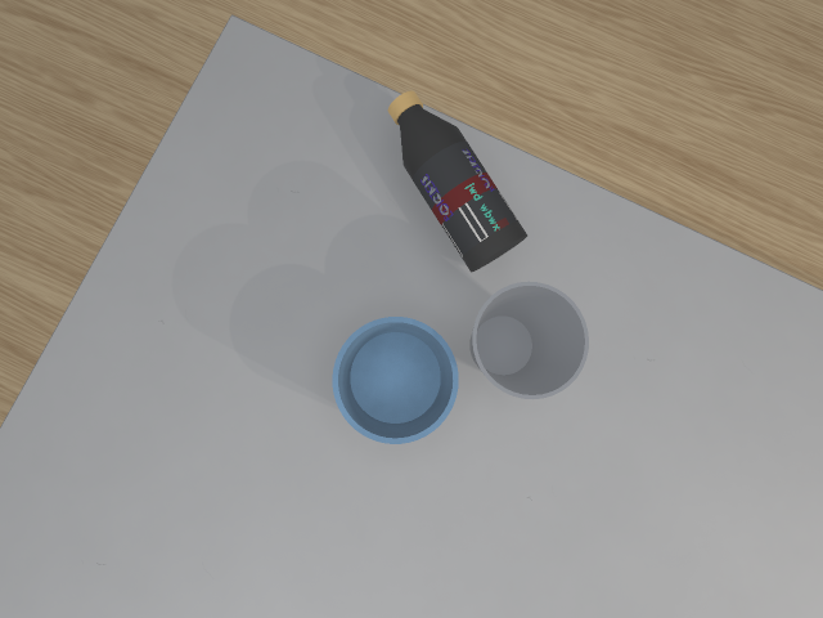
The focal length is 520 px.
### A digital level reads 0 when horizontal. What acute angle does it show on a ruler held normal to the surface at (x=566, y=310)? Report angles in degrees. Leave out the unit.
8

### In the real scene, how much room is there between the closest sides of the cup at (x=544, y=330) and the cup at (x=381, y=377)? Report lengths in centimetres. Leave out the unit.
1.5

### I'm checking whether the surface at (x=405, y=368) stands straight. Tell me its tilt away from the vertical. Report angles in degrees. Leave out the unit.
90

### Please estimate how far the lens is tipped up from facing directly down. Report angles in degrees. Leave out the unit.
7

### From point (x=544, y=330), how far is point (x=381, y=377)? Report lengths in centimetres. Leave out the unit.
15.1

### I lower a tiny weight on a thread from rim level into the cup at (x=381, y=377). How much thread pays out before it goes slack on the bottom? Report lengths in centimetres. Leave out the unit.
7.7

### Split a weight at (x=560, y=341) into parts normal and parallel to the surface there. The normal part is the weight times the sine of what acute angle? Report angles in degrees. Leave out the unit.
7

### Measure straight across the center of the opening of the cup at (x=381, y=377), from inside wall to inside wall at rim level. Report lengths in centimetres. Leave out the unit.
8.8

